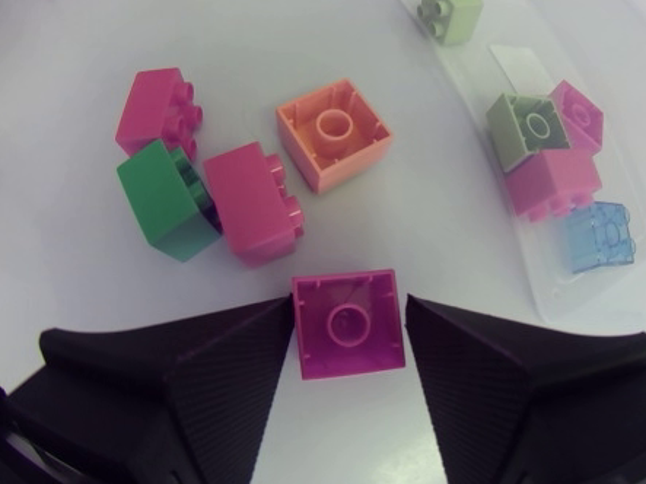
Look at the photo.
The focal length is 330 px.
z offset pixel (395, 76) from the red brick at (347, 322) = 0.030 metres.
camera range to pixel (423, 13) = 0.150 metres.
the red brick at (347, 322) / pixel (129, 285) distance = 0.088 metres.
